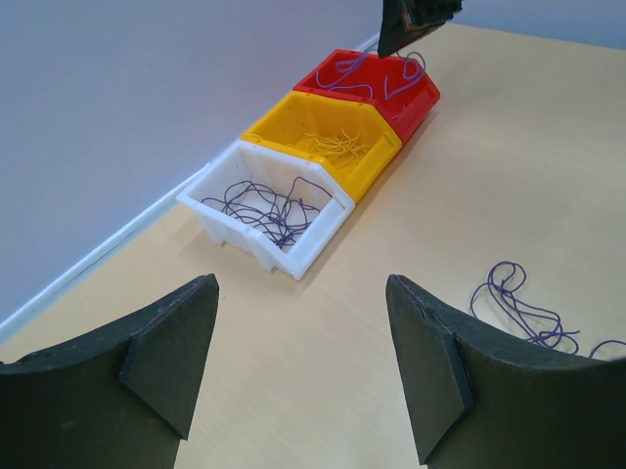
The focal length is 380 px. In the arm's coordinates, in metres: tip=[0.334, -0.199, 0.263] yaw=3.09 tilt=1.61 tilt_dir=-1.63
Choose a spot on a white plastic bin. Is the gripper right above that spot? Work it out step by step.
White plastic bin: at (246, 161)
Spot straight below the gripper: (373, 440)
Gap right in the image ≈ -0.130 m
Gap up in the image ≈ 0.341 m
Image right, in the arm's axes = (cos(yaw), sin(yaw)) = (cos(3.09), sin(3.09)) = (-0.999, 0.052)
Image up, in the arm's axes = (-sin(yaw), cos(yaw)) = (-0.052, -0.999)
Move = gap right * image right + gap up * image up = -0.130 * (-0.999, 0.052) + 0.341 * (-0.052, -0.999) = (0.112, -0.347) m
New position = tip + move = (0.334, -0.199) + (0.112, -0.347) = (0.446, -0.546) m
Distance to move = sqrt(0.112^2 + (-0.347)^2) = 0.365 m
Lined up (within 0.02 m)? 0.365 >= 0.02, so no
